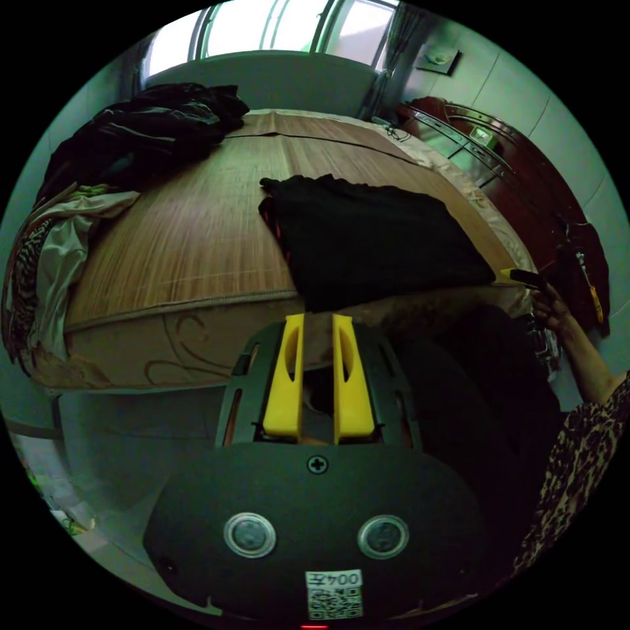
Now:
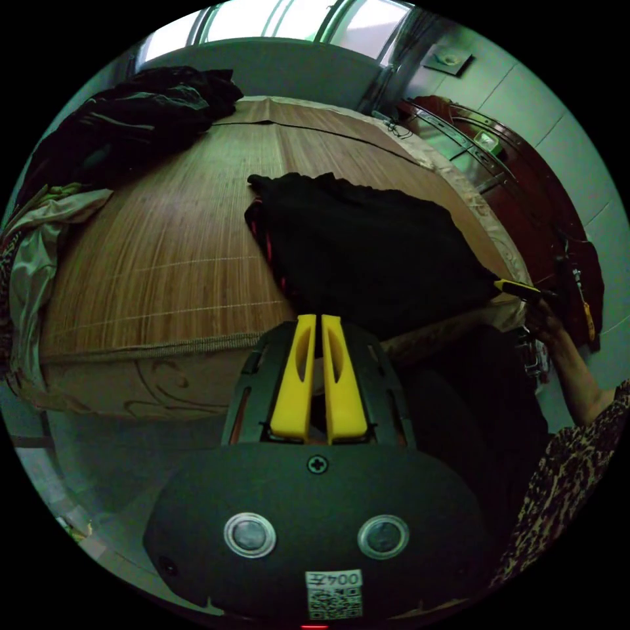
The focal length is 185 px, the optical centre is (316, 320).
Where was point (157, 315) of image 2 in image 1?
[187, 279]
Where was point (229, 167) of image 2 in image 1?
[243, 172]
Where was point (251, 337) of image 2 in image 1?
[262, 293]
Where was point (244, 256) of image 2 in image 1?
[259, 236]
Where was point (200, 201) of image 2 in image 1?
[221, 199]
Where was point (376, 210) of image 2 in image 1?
[371, 202]
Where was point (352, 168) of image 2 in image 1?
[350, 169]
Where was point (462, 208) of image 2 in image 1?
[460, 201]
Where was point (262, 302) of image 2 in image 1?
[273, 268]
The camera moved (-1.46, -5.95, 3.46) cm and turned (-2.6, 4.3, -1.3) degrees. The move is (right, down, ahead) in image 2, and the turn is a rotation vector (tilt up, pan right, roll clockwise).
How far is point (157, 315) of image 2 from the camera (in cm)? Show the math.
Same point in image 1: (187, 279)
Lens distortion: too large to triangulate
Depth by eye ≈ 15.0 cm
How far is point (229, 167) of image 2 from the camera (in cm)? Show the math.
Same point in image 1: (243, 172)
Lens distortion: too large to triangulate
Depth by eye ≈ 25.8 cm
